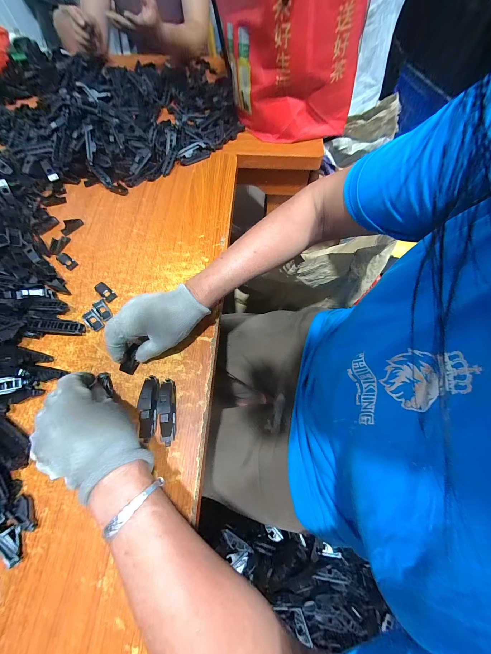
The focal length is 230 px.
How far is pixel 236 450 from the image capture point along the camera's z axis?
1.262 feet

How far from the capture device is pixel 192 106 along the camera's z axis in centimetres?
58.8

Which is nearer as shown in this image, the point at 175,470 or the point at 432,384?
the point at 432,384

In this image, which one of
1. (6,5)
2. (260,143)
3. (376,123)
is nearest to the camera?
(260,143)

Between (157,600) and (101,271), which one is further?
(101,271)

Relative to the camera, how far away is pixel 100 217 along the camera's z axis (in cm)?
45.9

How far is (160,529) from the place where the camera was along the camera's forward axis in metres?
0.200

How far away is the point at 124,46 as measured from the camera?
0.875 m

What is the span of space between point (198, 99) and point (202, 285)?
0.601 metres

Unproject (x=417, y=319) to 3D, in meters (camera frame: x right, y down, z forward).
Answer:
(0.163, -0.007, 0.223)

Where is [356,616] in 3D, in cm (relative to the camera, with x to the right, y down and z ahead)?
(23.3, 60.7, 49.2)

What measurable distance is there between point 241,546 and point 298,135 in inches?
37.14

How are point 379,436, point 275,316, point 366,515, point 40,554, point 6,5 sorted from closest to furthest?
1. point 366,515
2. point 379,436
3. point 40,554
4. point 275,316
5. point 6,5

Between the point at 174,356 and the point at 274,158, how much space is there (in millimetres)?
518

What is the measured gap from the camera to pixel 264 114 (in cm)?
52.6

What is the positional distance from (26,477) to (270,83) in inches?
30.29

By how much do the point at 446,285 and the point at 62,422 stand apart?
37.2cm

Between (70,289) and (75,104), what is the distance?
43.2cm

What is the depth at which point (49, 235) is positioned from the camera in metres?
0.445

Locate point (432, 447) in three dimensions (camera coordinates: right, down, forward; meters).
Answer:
(0.151, 0.097, 0.190)

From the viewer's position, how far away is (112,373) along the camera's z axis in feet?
1.112

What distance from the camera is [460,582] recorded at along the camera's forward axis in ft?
0.432
